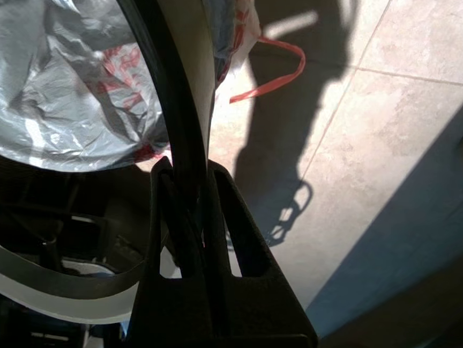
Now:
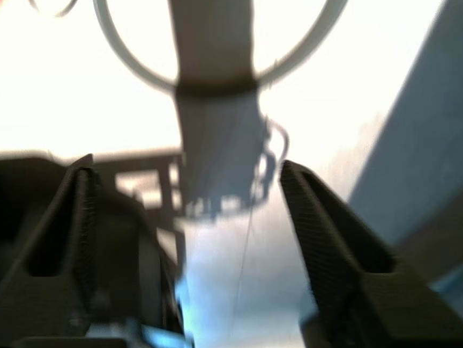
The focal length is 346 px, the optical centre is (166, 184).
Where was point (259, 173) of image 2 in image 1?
[285, 218]
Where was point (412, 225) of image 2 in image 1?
[391, 293]
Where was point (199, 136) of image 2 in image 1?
[251, 178]
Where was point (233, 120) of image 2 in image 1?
[280, 173]
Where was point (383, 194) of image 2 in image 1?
[374, 260]
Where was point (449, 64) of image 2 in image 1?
[440, 173]
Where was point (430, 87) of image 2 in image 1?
[424, 185]
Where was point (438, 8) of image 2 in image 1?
[438, 134]
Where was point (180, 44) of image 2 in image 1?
[263, 111]
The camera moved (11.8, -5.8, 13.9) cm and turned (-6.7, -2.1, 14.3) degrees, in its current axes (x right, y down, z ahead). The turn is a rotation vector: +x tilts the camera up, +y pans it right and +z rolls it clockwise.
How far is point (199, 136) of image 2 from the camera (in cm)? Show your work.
Same point in image 1: (251, 178)
Lens distortion: small
Without the rotation = (251, 178) rotated by (6.7, 2.1, -14.3) degrees = (256, 114)
Disparity in x = 256 - 199 = 57 px
Pixels from centre = 256 - 166 = 90 px
Depth = (focal length * move right - pixels from centre * move ahead) / disparity = (346 * 11.8 - 90 * 13.9) / 57 = (4082.8 - 1251) / 57 = 2831.8 / 57 = 49.7 cm
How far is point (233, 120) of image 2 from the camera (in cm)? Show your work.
Same point in image 1: (280, 173)
Lens distortion: small
Without the rotation = (280, 173) rotated by (6.7, 2.1, -14.3) degrees = (284, 102)
Disparity in x = 284 - 233 = 51 px
Pixels from centre = 284 - 166 = 118 px
Depth = (focal length * move right - pixels from centre * move ahead) / disparity = (346 * 11.8 - 118 * 13.9) / 51 = (4082.8 - 1640.2) / 51 = 2442.6 / 51 = 47.9 cm
